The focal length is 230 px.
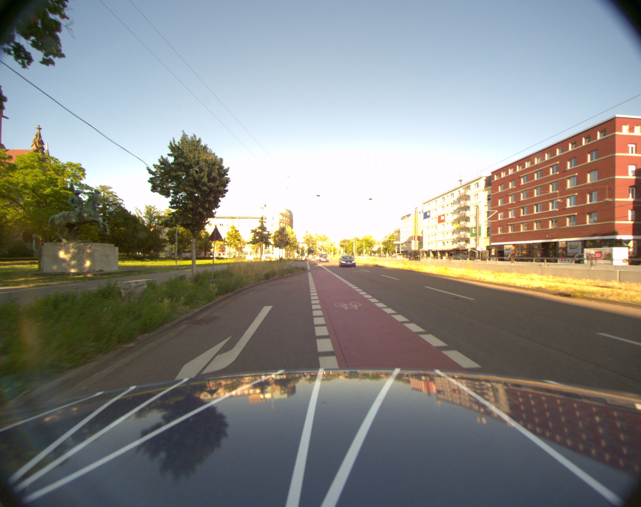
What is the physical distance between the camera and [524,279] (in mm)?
12326

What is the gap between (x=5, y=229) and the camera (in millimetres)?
28205

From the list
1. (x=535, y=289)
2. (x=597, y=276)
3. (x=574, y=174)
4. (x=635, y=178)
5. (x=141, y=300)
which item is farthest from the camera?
(x=574, y=174)

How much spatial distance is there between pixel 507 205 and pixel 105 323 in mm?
62668

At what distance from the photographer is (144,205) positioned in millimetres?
58805

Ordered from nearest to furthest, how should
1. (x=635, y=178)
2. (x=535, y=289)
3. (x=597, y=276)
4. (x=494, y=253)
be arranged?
(x=535, y=289)
(x=597, y=276)
(x=635, y=178)
(x=494, y=253)

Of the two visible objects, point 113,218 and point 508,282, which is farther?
point 113,218

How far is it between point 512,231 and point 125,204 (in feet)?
274

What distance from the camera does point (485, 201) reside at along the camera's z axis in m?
54.2

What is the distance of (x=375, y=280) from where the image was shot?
13.4 meters

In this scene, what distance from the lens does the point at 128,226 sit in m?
46.6

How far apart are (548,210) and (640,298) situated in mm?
44843

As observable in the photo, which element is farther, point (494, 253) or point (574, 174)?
point (494, 253)

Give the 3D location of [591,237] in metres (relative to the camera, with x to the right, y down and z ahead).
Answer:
(40.23, -2.84, 33.60)

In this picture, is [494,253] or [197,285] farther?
[494,253]

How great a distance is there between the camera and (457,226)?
64.1m

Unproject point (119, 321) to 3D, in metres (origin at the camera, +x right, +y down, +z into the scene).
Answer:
(-3.84, 1.23, 4.27)

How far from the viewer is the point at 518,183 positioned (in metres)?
45.2

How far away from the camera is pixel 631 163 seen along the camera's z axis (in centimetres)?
3118

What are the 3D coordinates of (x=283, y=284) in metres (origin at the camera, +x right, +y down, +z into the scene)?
(-2.18, 1.61, 12.81)

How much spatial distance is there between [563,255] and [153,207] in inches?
3386

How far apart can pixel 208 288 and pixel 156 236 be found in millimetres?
63402

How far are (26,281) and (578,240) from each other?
59.3 meters
